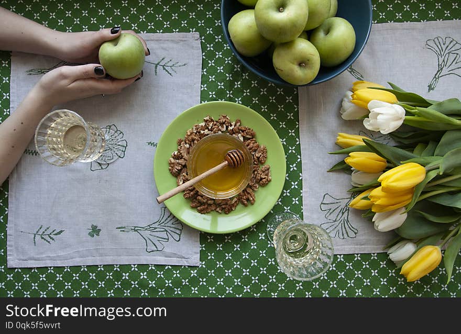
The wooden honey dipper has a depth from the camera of 97.1 cm.
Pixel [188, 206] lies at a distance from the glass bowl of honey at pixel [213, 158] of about 9.0 cm.
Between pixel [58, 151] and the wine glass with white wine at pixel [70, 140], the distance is 2.9 cm.
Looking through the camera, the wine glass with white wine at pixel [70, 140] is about 98.8 cm away.
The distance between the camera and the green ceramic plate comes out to 100.2 cm.
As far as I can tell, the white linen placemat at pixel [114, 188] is 101.8 cm from the camera.
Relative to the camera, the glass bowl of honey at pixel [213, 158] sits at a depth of 100.7 cm.
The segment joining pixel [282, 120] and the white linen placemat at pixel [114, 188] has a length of 30.3 cm.
